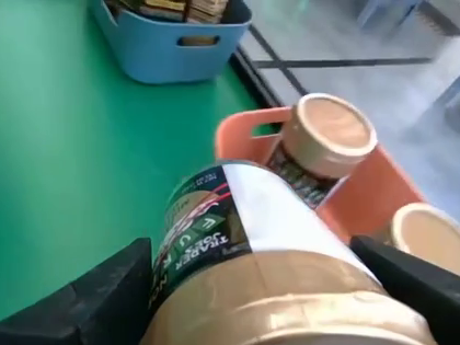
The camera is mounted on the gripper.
In this picture, the tan lid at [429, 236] is positioned, with respect to the tan-lidded spice jar at [278, 322], to the right.
From the camera's view, the hand is located, with respect to the small cork-topped jar at [328, 141], on the left.
toward the small cork-topped jar at [328, 141], the camera-relative depth direction for the tan-lidded spice jar at [278, 322]: farther
Toward the small cork-topped jar at [328, 141], the tan-lidded spice jar at [278, 322] must move in the image in this vertical direction: up.
In image terms, the vertical direction the tan lid must move to reach the small cork-topped jar at [328, 141] is up.
